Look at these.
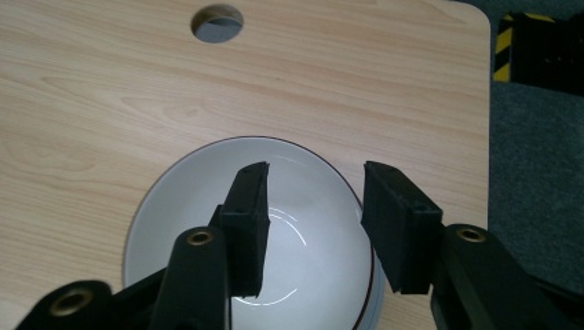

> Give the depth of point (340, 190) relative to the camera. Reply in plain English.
Point (340, 190) sits about 0.153 metres away.
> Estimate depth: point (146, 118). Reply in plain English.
Close to 0.243 metres.
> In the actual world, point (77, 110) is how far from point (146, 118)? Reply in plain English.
I'd say 0.059 metres.
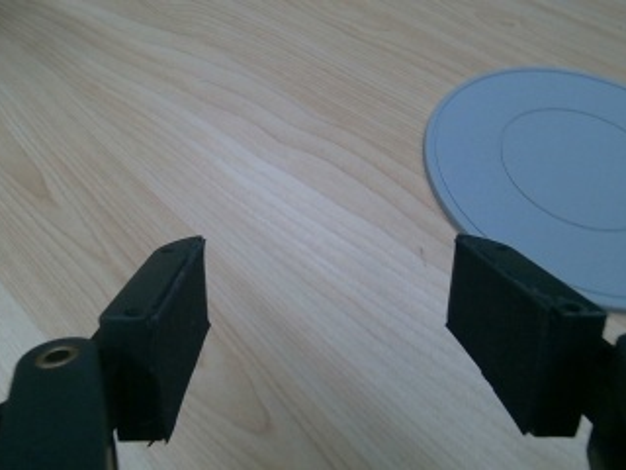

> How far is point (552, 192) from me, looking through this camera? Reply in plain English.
It's roughly 0.217 metres from the lens.
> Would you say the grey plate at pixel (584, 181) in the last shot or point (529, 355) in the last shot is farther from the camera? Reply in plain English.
The grey plate at pixel (584, 181) in the last shot is further.
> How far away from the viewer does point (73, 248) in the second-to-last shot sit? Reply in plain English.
0.205 metres or so.
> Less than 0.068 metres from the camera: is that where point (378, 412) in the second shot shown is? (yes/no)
No
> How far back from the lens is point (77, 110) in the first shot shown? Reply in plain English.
The camera is 0.245 metres from point (77, 110) in the first shot shown.
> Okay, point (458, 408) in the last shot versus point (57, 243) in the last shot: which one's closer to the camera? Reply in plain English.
Point (458, 408) in the last shot is nearer.
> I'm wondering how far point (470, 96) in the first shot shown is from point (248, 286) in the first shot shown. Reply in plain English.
0.259 metres or so.
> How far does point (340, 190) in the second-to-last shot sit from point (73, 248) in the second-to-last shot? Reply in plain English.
I get 0.189 metres.
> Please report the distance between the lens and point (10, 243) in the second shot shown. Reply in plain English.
Estimated at 0.192 metres.
